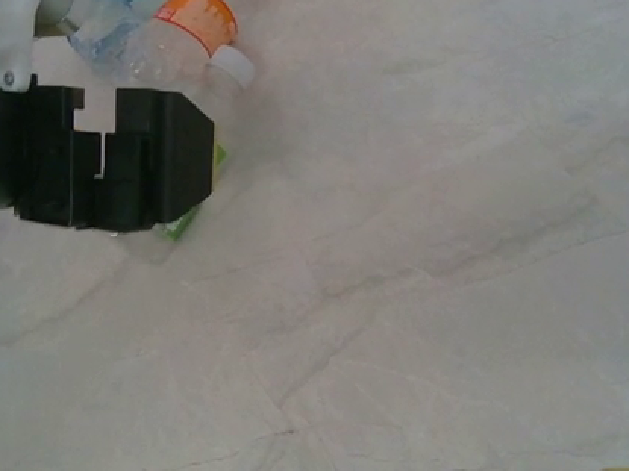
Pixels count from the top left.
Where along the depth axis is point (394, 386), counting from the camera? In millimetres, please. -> 311
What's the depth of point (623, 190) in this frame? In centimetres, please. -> 31.3
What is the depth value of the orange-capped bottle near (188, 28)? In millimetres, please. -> 449
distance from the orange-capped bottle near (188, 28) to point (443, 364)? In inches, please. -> 12.1
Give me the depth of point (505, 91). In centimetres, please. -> 36.9
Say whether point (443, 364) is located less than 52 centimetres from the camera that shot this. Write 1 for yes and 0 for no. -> 1
